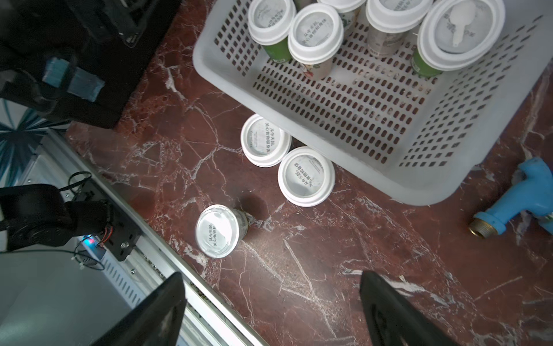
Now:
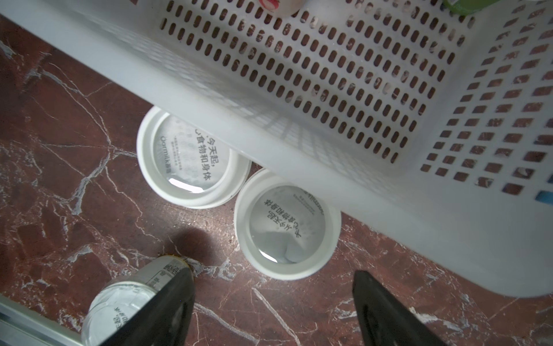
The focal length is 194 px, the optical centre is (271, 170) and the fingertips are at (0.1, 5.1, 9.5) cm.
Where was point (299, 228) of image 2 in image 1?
[311, 181]
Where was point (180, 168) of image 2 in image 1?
[256, 145]
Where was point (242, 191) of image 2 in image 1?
[283, 158]
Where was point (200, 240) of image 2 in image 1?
[255, 202]
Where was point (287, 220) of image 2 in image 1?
[305, 177]
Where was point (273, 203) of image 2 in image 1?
[299, 165]
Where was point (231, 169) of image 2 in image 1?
[279, 147]
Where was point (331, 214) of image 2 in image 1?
[328, 172]
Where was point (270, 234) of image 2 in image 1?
[295, 181]
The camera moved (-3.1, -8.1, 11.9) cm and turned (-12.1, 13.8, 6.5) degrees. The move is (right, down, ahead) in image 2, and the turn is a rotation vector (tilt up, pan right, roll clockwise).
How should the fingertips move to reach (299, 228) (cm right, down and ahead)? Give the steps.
Match in image 1: (311, 181)
Lens distortion: small
With the camera's turn undone = (311, 181) rotated by (12.1, -13.8, -6.5) degrees = (262, 138)
Parallax in y = 138 − 228 = -90 px
Pixels from centre = 138 − 170 = -32 px
Depth = (focal length × move down − pixels from centre × move ahead) / parallax = (194 × (-8.1) − (-32) × 11.9) / (-90) = (-1571.4 − (-380.8)) / (-90) = -1190.6 / (-90) = 13.2 cm
Right of the camera ≈ 1.9 cm
Down from the camera ≈ 3.7 cm
Offset = (right, down, depth) − fingertips = (1.9, 3.7, 13.2) − (0.1, 5.1, 9.5) = (1.8, -1.4, 3.7) cm
If I closed now, would that point be between the fingertips? no
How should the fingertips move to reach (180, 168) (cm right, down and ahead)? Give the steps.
Match in image 1: (256, 145)
Lens distortion: small
With the camera's turn undone = (256, 145) rotated by (12.1, -13.8, -6.5) degrees = (199, 104)
Parallax in y = 104 − 168 = -64 px
Pixels from centre = 104 − 170 = -66 px
Depth = (focal length × move down − pixels from centre × move ahead) / parallax = (194 × (-8.1) − (-66) × 11.9) / (-64) = (-1571.4 − (-785.4)) / (-64) = -786 / (-64) = 12.3 cm
Right of the camera = (x − centre x) × depth / focal length = (180 − 271) × 12.3 / 194 = -5.8 cm
Down from the camera = (y − centre y) × depth / focal length = (168 − 170) × 12.3 / 194 = -0.1 cm
Offset = (right, down, depth) − fingertips = (-5.8, -0.1, 12.3) − (0.1, 5.1, 9.5) = (-5.9, -5.2, 2.8) cm
If I closed now, would that point be between the fingertips? no
